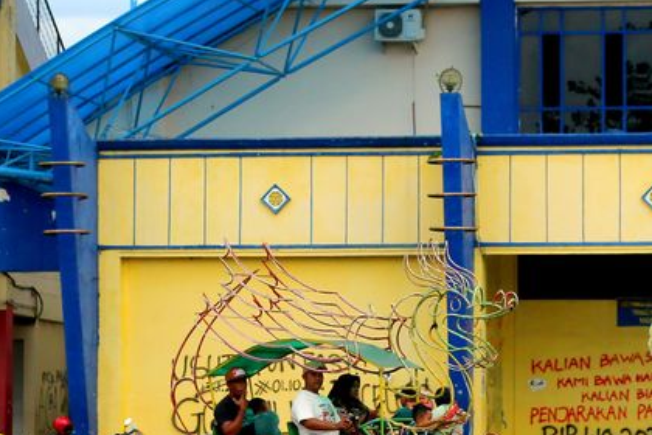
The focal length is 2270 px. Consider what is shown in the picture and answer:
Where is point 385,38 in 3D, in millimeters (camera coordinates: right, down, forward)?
(908, -2724, 34544)

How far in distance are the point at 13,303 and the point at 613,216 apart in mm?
14379

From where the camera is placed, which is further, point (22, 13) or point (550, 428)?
point (22, 13)

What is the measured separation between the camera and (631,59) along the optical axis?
34.2 metres

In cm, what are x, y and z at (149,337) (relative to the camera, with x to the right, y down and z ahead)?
(-250, 171, 3248)

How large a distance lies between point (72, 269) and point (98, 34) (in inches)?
130

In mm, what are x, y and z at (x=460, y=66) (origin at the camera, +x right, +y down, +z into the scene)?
(2040, -2301, 34522)

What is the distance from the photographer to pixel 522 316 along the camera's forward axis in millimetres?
35483

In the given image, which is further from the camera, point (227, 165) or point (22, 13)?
point (22, 13)

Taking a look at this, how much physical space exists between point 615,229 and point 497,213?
65.6 inches

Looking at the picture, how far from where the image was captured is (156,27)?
107 feet

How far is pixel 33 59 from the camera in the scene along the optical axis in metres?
43.0

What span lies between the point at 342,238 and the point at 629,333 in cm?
554

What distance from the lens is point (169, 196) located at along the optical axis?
3241cm

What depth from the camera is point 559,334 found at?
3524 centimetres

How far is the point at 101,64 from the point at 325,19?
11.6 feet

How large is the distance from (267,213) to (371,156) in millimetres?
1678

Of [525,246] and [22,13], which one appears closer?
[525,246]

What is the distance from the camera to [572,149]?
31.7m

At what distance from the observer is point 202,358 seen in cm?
3253

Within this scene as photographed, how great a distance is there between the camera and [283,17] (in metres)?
34.7
